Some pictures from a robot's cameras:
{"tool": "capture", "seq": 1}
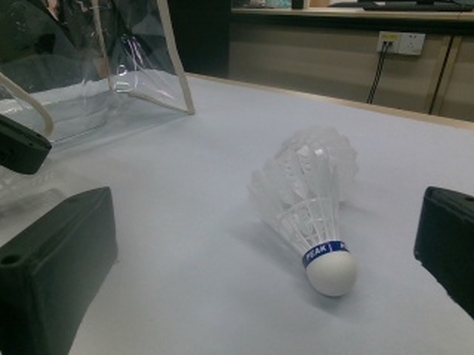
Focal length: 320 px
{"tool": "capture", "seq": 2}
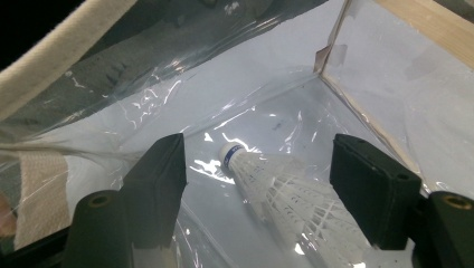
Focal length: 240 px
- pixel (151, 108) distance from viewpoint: 0.30m
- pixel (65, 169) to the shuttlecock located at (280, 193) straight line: 0.18m
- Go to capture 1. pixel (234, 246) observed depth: 0.21m
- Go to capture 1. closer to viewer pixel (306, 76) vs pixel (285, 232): pixel (285, 232)
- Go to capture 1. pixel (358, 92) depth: 1.55m
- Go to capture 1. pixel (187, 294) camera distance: 0.17m
